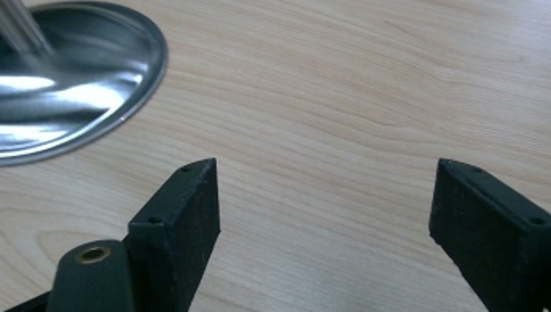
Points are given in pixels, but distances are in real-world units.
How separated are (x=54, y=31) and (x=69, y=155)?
0.097 metres

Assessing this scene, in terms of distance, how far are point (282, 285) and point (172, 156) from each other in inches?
3.45

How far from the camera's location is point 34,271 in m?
0.152

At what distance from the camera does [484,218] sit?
0.075 metres

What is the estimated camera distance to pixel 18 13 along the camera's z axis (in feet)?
0.652

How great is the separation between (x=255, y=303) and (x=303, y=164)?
7.1cm

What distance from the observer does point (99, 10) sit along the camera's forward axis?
0.824ft

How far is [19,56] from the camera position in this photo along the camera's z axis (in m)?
0.213

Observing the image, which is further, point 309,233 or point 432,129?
point 432,129

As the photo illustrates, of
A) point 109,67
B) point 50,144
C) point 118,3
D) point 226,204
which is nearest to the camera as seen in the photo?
point 226,204

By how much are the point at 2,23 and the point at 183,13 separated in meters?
0.107

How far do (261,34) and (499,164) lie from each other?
0.557 ft

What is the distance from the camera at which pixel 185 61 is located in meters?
0.228

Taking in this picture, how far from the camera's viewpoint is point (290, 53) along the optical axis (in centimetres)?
23.0

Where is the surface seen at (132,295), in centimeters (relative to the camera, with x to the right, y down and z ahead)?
(-2.3, 2.2, 5.7)

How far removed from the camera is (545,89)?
0.676ft

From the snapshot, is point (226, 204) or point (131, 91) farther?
point (131, 91)

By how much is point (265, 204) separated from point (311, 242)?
0.029 metres

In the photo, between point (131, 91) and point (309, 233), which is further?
point (131, 91)

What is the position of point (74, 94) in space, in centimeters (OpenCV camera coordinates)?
(-11.5, -3.5, 20.4)

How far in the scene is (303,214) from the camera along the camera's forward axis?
0.163 m

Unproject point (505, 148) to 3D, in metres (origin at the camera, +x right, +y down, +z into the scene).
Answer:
(0.126, -0.004, 0.181)

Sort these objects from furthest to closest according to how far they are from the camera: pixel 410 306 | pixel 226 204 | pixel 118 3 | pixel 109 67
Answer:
pixel 118 3 > pixel 109 67 > pixel 226 204 > pixel 410 306
